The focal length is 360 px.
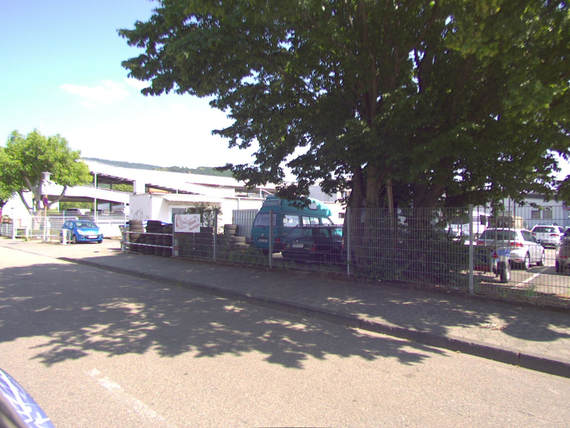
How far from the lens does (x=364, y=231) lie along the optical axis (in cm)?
809

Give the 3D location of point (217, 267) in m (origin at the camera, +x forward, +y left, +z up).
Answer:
(10.49, 1.96, -1.52)

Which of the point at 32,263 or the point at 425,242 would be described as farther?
the point at 32,263

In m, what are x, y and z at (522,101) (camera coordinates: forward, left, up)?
(4.27, -2.92, 1.34)

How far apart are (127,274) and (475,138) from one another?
9475mm

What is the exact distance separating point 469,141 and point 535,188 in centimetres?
160

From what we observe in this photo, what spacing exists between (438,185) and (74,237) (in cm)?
2170

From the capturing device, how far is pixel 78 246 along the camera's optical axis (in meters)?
20.4

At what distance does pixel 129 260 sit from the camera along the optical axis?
12946mm

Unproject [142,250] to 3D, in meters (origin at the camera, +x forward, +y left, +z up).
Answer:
(15.17, 5.98, -1.49)

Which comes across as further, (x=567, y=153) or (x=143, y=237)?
(x=143, y=237)

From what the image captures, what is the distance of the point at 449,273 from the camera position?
7.99 metres

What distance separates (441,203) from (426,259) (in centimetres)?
129

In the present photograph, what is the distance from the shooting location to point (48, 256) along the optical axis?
16218 mm

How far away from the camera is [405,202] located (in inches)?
333

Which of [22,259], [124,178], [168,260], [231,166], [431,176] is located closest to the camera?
[431,176]

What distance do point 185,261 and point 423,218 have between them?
25.2ft

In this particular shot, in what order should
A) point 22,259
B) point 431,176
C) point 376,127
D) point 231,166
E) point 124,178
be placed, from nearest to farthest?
point 376,127 → point 431,176 → point 231,166 → point 22,259 → point 124,178

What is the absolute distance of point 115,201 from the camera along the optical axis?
4466 centimetres

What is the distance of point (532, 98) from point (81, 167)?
39516 millimetres

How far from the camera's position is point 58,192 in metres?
41.1

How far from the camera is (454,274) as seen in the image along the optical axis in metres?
7.16

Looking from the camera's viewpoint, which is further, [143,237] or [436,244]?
[143,237]
